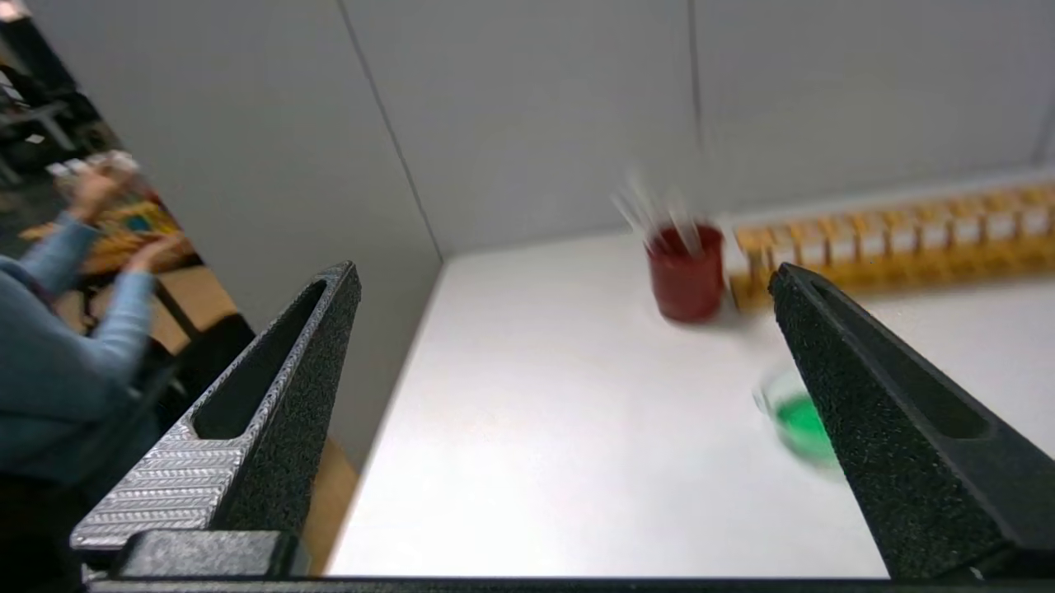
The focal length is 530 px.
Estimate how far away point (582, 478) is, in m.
0.466
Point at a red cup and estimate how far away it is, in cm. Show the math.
Position in the image: (686, 277)
Edge pixels: (650, 274), (722, 272)
Size in the image = √((722 − 650)² + (274 − 272)²) = 72 px
Real size ≈ 7.3 cm
Depth = focal length × real size ÷ size in the image = 530 × 7.3 ÷ 72 = 53.7 cm
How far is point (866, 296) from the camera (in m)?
0.540
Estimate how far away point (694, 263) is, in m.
0.533
